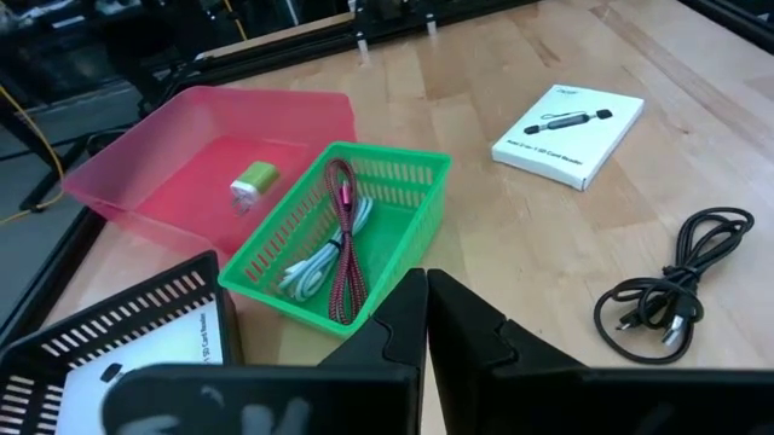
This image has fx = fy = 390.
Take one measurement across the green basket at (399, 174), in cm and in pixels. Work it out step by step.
Real size ≈ 15.4 cm
Opposite edges: (281, 311), (418, 151)
Size in the image = √((418 − 281)² + (311 − 151)²) = 211 px
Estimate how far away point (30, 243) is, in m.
1.957
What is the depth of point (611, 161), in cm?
32.6
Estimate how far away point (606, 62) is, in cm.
42.8
